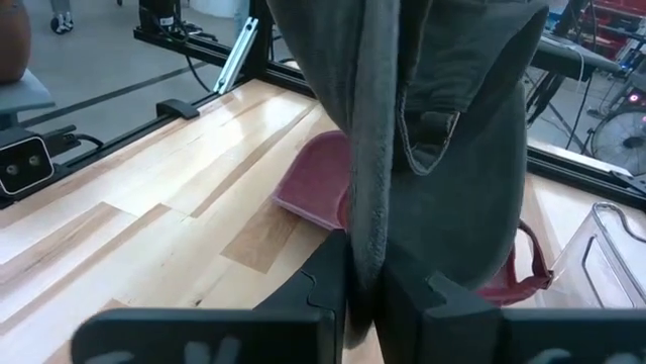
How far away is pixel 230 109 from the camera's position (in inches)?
20.29

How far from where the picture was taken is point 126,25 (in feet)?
10.536

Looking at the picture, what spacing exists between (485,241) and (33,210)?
35.7 centimetres

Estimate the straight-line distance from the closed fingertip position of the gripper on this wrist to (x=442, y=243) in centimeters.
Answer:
6.8

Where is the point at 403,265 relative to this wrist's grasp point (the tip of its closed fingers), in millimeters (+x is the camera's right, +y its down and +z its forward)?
(8, 1, -33)

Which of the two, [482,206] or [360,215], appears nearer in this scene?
[360,215]

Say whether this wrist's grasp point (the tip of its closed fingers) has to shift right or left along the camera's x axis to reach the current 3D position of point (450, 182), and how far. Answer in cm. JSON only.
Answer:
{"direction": "right", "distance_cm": 5.1}

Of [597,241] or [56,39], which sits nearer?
[597,241]

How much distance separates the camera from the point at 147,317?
0.035m

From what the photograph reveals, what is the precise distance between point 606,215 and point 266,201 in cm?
31.6

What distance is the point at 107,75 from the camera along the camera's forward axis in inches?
91.42

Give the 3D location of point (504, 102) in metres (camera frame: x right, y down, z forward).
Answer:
(0.083, -0.037, 0.149)

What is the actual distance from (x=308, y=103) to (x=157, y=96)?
80.07 inches

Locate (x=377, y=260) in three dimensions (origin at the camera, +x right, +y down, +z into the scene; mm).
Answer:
(13, 19, 83)

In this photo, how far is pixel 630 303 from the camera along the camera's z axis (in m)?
0.218

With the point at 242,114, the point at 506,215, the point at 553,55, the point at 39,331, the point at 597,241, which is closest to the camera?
the point at 506,215

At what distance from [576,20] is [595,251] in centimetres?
126.6

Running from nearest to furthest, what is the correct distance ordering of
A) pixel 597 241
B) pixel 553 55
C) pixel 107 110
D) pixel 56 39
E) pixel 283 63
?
1. pixel 597 241
2. pixel 283 63
3. pixel 553 55
4. pixel 107 110
5. pixel 56 39

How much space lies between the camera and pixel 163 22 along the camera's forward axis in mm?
653

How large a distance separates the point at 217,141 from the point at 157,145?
0.072 metres

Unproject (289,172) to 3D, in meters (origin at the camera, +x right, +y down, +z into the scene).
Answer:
(-0.040, -0.013, 0.379)

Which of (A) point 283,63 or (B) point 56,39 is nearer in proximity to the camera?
(A) point 283,63

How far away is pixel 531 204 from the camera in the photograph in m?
0.478

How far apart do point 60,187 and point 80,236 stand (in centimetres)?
7.3

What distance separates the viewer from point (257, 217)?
0.339m

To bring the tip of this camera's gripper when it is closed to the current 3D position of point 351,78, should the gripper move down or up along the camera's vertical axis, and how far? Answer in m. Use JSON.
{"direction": "up", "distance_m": 0.049}

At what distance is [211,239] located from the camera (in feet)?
0.997
